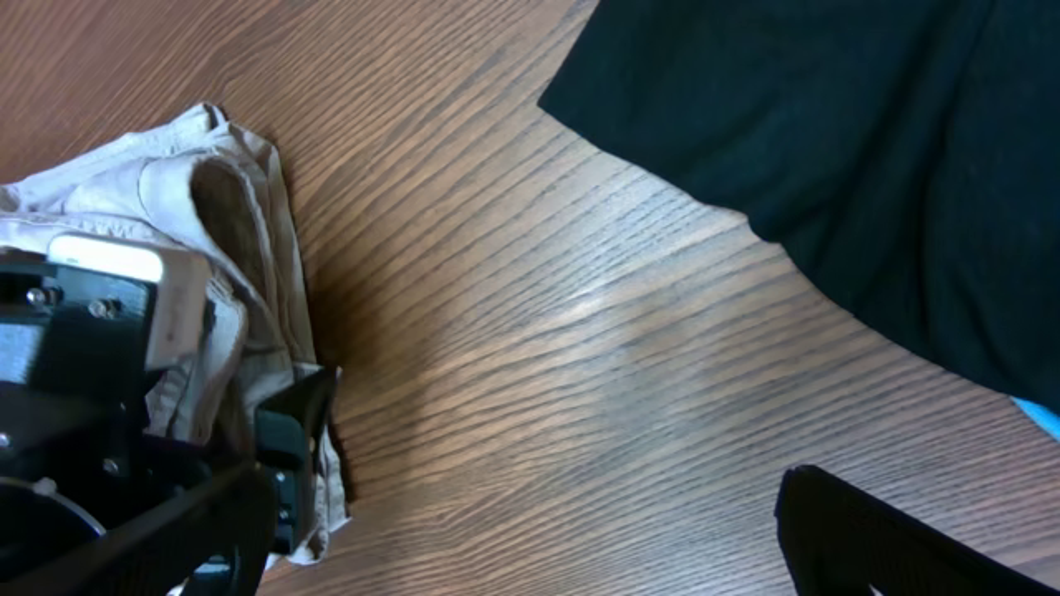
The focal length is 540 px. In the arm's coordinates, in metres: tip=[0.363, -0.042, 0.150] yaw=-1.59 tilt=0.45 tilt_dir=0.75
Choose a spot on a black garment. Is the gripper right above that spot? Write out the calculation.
Black garment: at (848, 118)
Going straight down, the gripper lands at: (637, 335)
Error right in the image: about 0.077 m
Error up in the image: about 0.089 m
Image right, in the arm's axes = (cos(yaw), sin(yaw)) = (cos(-1.59), sin(-1.59)) = (-0.019, -1.000)
Image up, in the arm's axes = (-sin(yaw), cos(yaw)) = (1.000, -0.019)
Move = error right * image right + error up * image up = 0.077 * (-0.019, -1.000) + 0.089 * (1.000, -0.019) = (0.088, -0.079) m
Goal = tip + move = (0.363, -0.042) + (0.088, -0.079) = (0.451, -0.121) m
Length of the move = sqrt(0.088^2 + (-0.079)^2) = 0.118 m
Lined up (within 0.02 m)? 0.118 >= 0.02, so no
